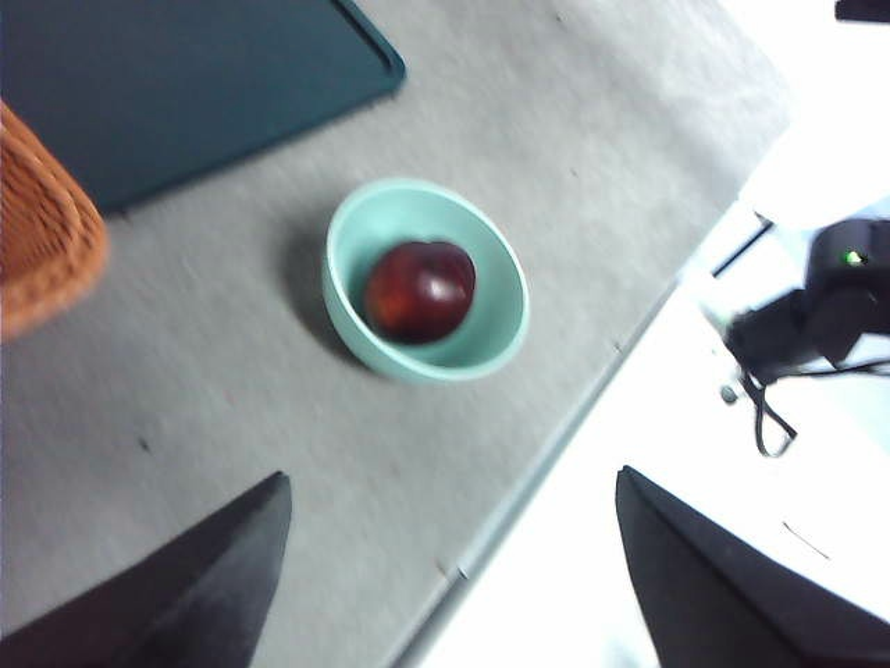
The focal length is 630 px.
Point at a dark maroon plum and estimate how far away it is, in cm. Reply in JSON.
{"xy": [419, 291], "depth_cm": 33.6}
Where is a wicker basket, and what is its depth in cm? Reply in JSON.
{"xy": [42, 237], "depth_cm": 25.5}
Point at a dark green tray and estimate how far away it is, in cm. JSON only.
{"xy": [168, 84], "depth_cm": 36.9}
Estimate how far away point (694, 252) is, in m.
0.575
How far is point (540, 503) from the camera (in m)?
0.382
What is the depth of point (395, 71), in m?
0.466
